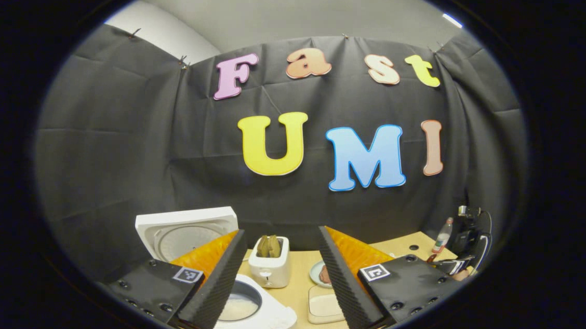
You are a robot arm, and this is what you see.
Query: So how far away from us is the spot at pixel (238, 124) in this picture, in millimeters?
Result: 817 mm
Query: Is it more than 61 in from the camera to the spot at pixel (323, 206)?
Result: No
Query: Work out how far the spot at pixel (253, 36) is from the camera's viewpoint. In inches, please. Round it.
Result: 65 in
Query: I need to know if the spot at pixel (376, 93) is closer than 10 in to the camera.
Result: No
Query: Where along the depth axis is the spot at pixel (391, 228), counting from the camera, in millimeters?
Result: 696 mm
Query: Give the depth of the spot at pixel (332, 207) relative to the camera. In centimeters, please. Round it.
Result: 75 cm
